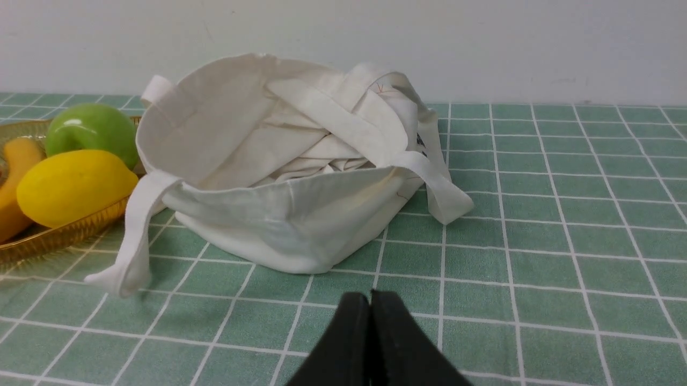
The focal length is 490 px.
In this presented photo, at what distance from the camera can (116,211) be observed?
399 mm

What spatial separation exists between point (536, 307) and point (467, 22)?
0.356 meters

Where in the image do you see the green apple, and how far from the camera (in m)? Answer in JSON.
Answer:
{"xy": [91, 134], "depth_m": 0.436}

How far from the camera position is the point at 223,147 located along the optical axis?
0.434 m

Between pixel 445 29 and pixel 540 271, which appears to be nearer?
pixel 540 271

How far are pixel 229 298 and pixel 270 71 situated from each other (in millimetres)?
221

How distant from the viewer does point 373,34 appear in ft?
1.910

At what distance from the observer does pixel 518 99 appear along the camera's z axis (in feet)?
1.981

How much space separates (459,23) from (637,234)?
0.302 metres

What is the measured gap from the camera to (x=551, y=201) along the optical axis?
0.428 m

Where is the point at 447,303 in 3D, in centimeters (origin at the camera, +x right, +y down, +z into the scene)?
(7.2, 7.2, 33.4)

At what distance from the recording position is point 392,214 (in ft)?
1.271

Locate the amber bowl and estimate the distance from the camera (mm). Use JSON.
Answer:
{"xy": [65, 236], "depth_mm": 384}

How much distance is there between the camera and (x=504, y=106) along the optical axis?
0.590 metres

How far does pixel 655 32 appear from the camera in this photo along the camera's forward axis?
0.533 metres

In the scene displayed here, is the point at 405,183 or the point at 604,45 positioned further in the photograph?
the point at 604,45

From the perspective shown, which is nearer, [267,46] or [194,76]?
[194,76]

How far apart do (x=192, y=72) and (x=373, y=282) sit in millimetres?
230

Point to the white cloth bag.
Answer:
(289, 176)

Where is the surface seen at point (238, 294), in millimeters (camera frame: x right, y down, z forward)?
(-75, 69, 349)
